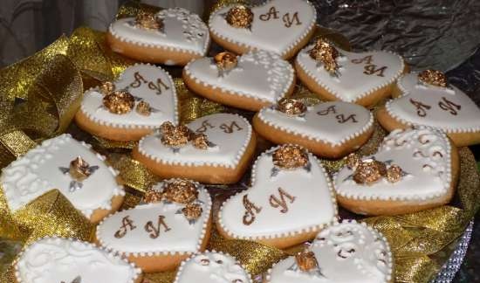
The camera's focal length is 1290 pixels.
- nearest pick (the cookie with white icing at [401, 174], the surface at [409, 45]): cookie with white icing at [401, 174]
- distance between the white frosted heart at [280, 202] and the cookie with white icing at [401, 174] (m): 0.074
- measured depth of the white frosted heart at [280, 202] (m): 0.750
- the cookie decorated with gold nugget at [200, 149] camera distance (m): 0.783
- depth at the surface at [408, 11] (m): 1.048
